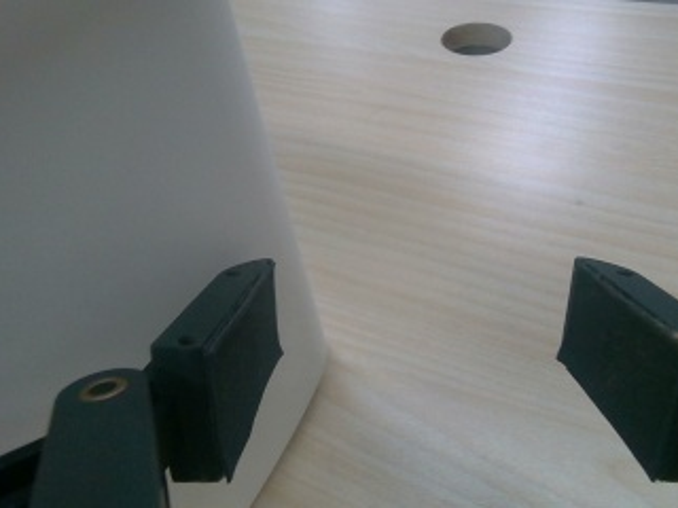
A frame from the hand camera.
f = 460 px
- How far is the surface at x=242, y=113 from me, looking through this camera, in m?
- The depth is 0.096 m.
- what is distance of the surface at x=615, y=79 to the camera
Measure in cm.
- Approximately 27.1 cm.
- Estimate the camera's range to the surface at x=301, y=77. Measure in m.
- Estimated at 0.323 m.
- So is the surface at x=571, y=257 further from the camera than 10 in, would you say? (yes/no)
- No
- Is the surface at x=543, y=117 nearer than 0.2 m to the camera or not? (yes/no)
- No
